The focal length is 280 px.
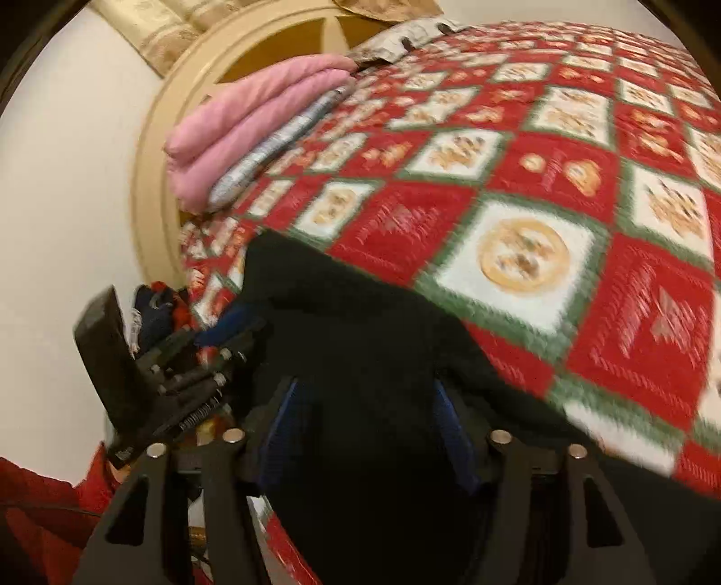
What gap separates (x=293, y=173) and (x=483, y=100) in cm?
30.7

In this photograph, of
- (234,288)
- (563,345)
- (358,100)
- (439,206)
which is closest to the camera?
(563,345)

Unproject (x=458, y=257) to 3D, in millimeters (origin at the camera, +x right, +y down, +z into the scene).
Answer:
(56, -31, 155)

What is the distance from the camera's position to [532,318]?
11.8 centimetres

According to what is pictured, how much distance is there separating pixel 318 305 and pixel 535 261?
0.453 feet

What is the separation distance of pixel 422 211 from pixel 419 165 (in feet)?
0.230

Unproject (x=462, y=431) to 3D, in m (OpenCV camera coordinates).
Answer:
(0.031, 0.038, 0.077)

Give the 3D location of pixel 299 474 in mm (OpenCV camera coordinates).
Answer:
(-36, 94, 134)

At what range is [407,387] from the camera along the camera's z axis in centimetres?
12.9

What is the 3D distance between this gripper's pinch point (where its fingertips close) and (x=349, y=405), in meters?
0.021

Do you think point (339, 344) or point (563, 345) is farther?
point (339, 344)

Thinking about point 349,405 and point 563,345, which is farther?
point 349,405

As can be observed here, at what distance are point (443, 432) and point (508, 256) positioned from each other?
101 millimetres

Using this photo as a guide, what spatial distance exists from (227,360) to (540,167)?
0.270 m

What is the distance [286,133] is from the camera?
531 millimetres

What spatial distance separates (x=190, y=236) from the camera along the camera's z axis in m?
0.693

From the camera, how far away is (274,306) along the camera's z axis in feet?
0.717

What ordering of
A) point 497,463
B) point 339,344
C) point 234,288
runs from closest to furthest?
1. point 497,463
2. point 339,344
3. point 234,288

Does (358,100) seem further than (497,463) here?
Yes

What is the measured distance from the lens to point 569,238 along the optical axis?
0.122 meters

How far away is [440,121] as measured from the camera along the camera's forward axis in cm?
26.0

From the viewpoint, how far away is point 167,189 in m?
0.692

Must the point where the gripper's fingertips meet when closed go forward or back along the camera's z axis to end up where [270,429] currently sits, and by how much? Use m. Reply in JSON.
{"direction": "back", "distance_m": 0.051}

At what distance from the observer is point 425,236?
0.178m

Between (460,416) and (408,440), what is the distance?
43 millimetres

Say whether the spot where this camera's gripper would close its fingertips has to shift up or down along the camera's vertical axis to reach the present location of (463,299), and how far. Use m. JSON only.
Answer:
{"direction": "up", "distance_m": 0.042}

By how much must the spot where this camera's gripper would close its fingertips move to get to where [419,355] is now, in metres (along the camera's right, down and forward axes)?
(0.026, -0.014, 0.002)
